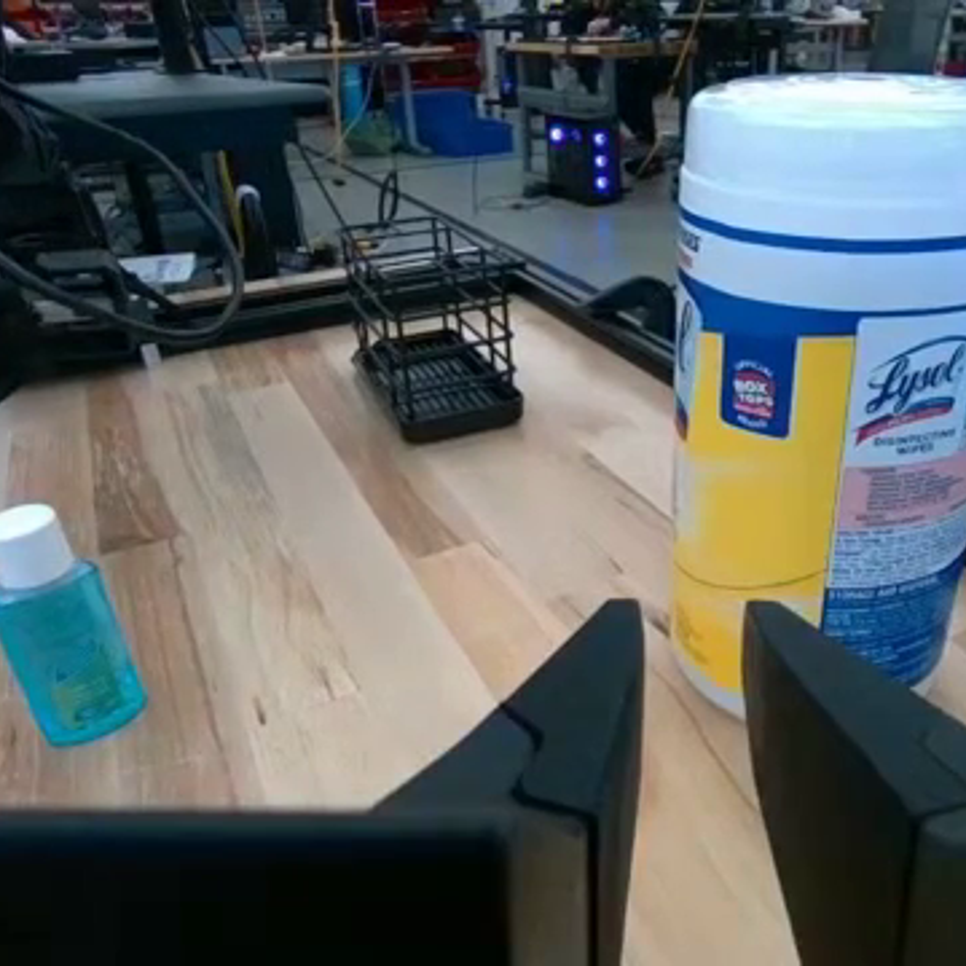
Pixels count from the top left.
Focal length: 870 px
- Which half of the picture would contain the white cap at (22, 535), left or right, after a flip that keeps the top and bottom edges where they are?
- Right
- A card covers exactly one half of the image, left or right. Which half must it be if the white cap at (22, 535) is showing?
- Right
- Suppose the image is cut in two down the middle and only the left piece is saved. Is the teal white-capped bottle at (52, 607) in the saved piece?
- Yes
